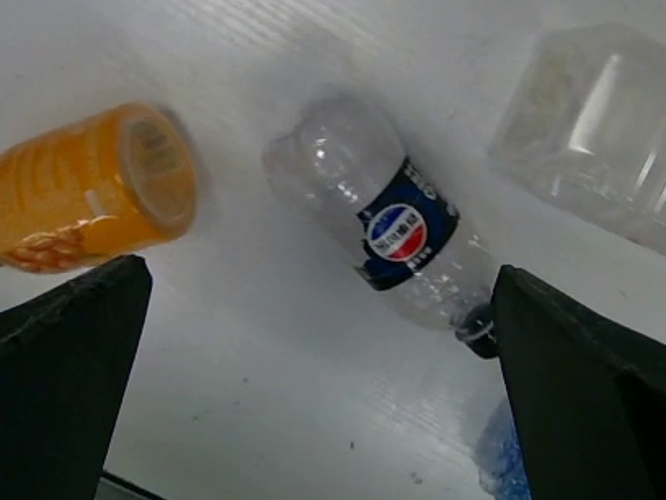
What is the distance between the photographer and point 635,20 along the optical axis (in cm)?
31.4

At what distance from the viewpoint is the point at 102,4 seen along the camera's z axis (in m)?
0.301

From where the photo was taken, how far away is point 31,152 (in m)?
0.269

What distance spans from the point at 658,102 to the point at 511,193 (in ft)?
0.319

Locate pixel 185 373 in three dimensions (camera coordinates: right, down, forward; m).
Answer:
(-0.081, 0.067, 0.360)

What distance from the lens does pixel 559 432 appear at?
10.6 centimetres

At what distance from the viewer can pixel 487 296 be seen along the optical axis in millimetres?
320

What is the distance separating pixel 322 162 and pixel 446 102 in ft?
0.280

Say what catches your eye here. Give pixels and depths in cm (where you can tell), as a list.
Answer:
- orange bottle (69,190): 25.9 cm
- clear dark-labelled bottle (386,224)

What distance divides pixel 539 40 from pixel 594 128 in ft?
0.266

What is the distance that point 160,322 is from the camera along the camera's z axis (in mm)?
351

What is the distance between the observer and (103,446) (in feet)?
0.428

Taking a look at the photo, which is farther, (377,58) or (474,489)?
(474,489)

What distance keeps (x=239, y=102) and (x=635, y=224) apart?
0.633ft

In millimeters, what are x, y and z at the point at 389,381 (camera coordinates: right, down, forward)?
(32, 74, 367)

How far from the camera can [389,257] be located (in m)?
0.290

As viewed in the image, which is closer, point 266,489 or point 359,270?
point 359,270
